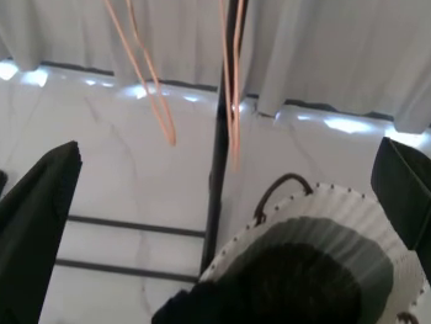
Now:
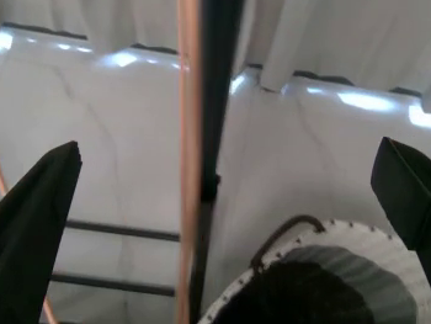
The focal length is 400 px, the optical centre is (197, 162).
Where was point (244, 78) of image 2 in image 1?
[244, 106]
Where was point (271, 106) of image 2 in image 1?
[268, 129]
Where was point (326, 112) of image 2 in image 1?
[315, 134]
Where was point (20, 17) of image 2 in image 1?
[57, 56]
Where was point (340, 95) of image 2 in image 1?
[326, 121]
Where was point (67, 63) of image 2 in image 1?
[93, 94]
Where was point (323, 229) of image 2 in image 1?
[311, 191]
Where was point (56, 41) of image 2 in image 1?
[84, 77]
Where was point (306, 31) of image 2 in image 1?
[293, 60]
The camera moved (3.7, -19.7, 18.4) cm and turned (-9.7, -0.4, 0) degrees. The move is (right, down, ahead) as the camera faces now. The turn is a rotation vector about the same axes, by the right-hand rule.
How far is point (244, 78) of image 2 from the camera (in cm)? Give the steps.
Match in image 1: (244, 106)
Lens distortion: small
Without the rotation = (244, 106) rotated by (9.7, 0.4, 0) degrees = (249, 34)
Parallax in y = 34 - 78 = -44 px
Pixels from centre = 34 - 162 = -128 px
Depth = (focal length * move down - pixels from centre * move ahead) / parallax = (400 * (-19.7) - (-128) * 18.4) / (-44) = (-7880 - (-2355.2)) / (-44) = -5524.8 / (-44) = 125.6 cm
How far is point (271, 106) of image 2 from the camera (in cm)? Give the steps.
Match in image 1: (268, 129)
Lens distortion: small
Without the rotation = (268, 129) rotated by (9.7, 0.4, 0) degrees = (273, 59)
Parallax in y = 59 - 106 = -47 px
Pixels from centre = 59 - 162 = -103 px
Depth = (focal length * move down - pixels from centre * move ahead) / parallax = (400 * (-19.7) - (-103) * 18.4) / (-47) = (-7880 - (-1895.2)) / (-47) = -5984.8 / (-47) = 127.3 cm
